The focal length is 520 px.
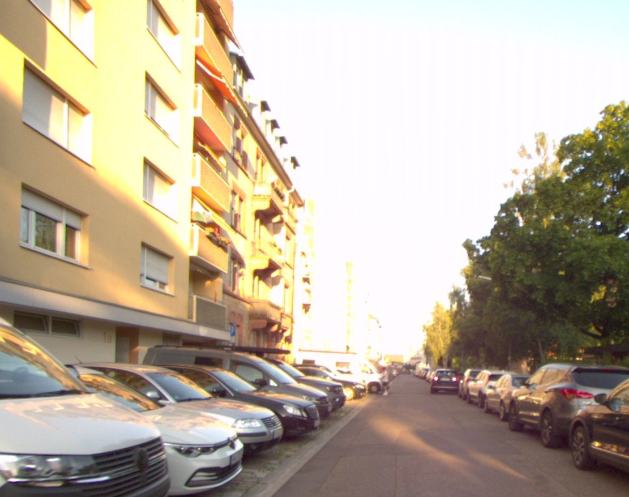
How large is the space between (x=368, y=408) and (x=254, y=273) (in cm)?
1264

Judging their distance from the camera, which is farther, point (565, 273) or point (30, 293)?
point (565, 273)

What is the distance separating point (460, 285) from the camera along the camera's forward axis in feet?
201

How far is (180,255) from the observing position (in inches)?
835

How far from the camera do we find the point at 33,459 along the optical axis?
3387 mm

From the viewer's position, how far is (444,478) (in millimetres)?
6919

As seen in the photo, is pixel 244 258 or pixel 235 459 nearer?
pixel 235 459

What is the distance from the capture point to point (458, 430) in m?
12.3

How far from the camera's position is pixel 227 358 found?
13.0 meters

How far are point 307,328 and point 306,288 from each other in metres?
5.55

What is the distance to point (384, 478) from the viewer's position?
7132 millimetres

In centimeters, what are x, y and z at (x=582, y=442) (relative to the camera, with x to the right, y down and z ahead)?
(391, 272, 657)

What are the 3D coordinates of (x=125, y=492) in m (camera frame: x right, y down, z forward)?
(-1.34, 1.75, 3.75)

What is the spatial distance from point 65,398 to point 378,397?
23754 millimetres

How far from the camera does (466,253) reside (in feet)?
80.1

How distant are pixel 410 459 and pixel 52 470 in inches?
253

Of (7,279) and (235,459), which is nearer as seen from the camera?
(235,459)

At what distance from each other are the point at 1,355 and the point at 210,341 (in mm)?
20145

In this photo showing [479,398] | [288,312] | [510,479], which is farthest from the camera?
[288,312]

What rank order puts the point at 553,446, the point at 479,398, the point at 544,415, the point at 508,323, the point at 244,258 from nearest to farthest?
the point at 553,446, the point at 544,415, the point at 479,398, the point at 244,258, the point at 508,323

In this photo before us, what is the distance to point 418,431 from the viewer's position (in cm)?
1221

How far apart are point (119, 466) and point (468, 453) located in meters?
7.02

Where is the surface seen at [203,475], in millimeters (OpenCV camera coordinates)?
(-1173, 2416, 5461)
